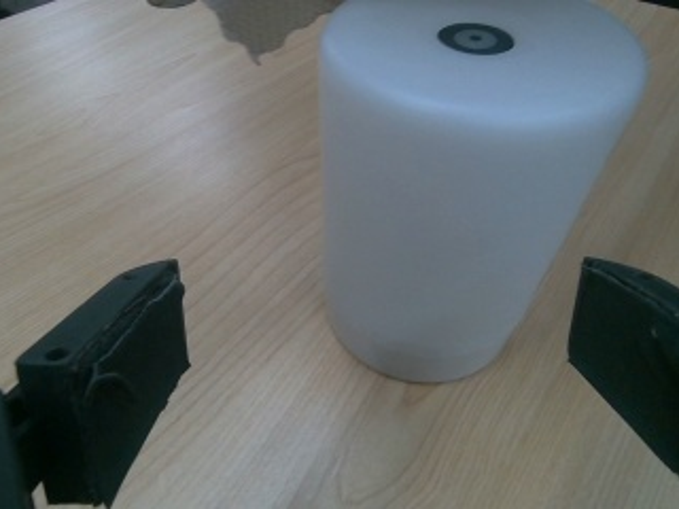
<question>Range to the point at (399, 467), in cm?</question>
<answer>Approximately 16.0cm</answer>
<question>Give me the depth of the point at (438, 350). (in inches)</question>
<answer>Approximately 6.4in</answer>
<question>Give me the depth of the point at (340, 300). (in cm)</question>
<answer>Approximately 16.9cm</answer>
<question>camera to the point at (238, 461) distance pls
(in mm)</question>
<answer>Approximately 161mm</answer>
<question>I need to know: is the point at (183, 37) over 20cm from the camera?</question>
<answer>Yes</answer>
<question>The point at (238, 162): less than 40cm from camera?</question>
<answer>Yes</answer>
